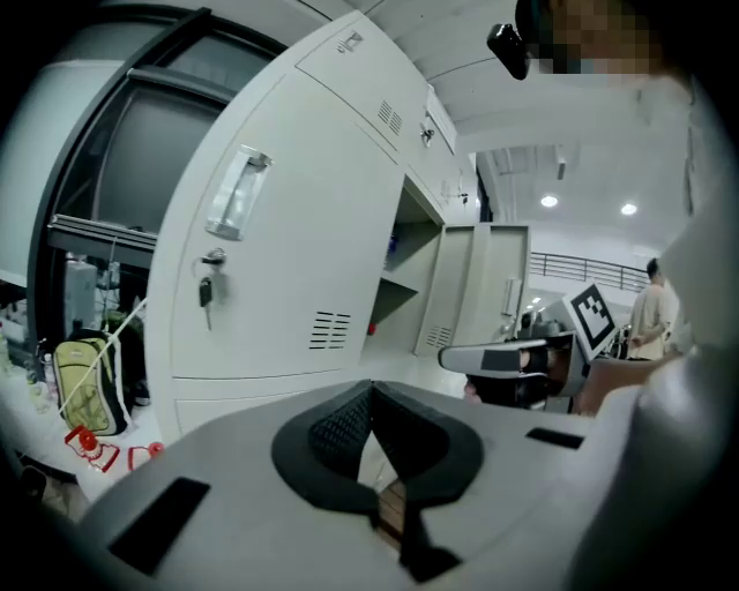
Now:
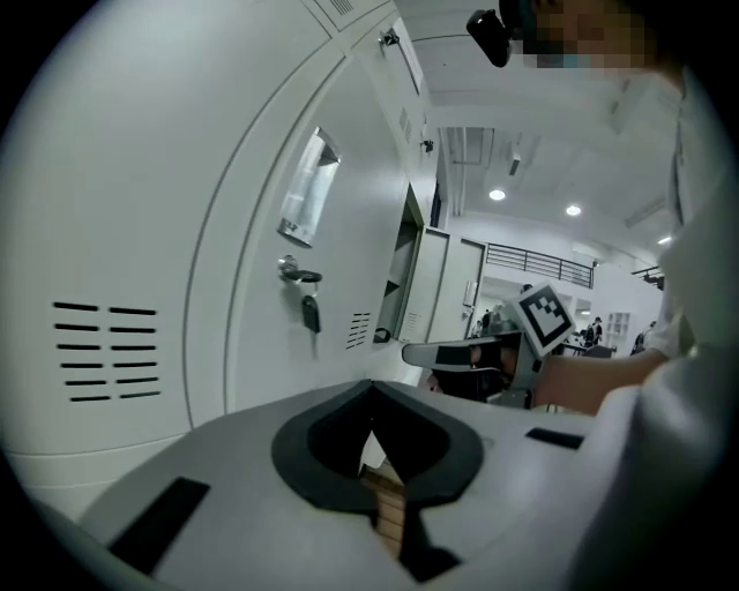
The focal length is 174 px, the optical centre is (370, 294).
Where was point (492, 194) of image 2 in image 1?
[544, 201]
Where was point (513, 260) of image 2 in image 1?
[572, 270]
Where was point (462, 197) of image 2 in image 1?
[514, 208]
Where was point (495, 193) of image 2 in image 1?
[547, 199]
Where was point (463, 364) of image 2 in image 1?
moved
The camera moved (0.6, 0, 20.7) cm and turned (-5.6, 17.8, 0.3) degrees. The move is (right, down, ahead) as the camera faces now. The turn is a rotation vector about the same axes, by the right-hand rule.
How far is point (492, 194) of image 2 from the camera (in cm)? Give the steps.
Match in image 1: (544, 201)
Lens distortion: too large to triangulate
Depth by eye ~ 472.8 cm
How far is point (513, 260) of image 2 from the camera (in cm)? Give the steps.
Match in image 1: (572, 270)
Lens distortion: too large to triangulate
Depth by eye ~ 462.9 cm
